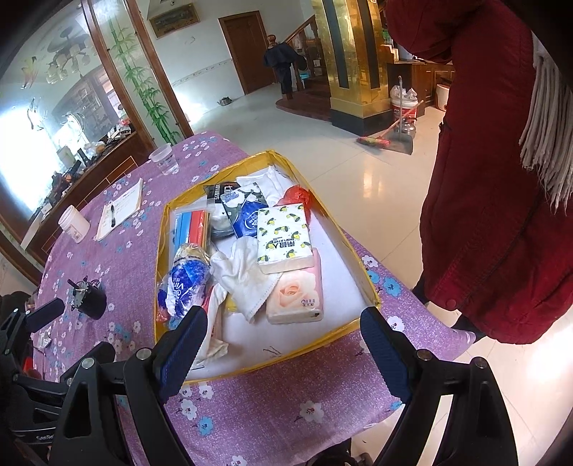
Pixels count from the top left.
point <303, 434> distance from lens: 15 centimetres
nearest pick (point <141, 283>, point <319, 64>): point <141, 283>
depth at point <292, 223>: 23 centimetres
